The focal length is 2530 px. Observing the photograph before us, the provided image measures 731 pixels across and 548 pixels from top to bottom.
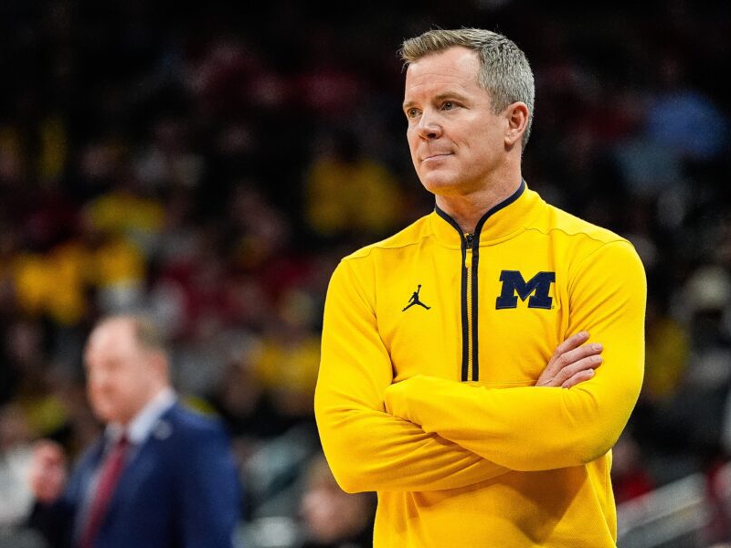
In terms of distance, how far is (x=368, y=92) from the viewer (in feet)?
88.5

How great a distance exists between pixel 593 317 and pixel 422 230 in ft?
2.43

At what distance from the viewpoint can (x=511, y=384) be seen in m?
6.31

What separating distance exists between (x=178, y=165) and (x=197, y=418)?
14.8m

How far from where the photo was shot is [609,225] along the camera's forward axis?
72.8 feet

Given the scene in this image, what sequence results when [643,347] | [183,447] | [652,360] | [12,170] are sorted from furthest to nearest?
[12,170]
[652,360]
[183,447]
[643,347]

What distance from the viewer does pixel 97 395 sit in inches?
408

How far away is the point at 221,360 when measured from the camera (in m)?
21.0

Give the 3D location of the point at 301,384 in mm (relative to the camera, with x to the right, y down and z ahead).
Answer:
(-519, 895, 20375)

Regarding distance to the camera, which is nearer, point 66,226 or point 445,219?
point 445,219

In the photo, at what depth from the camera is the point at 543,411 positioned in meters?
5.97

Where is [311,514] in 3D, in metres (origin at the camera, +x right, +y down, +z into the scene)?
(-0.27, 1.22, 12.76)

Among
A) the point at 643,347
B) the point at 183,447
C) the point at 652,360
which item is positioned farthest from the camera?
the point at 652,360

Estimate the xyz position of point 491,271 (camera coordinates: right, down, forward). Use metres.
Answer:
(0.32, -0.01, 6.47)

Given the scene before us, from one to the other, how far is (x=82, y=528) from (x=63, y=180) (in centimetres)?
1506

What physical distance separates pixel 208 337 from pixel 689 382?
4425 millimetres

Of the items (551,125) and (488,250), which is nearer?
(488,250)

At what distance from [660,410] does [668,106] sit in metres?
7.33

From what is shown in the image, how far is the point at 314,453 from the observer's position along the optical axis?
18.8 meters

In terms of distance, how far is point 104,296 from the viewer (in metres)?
22.0

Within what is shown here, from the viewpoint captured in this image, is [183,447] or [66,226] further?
[66,226]

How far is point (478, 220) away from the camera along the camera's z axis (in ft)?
21.7

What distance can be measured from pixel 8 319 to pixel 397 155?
5.37 meters
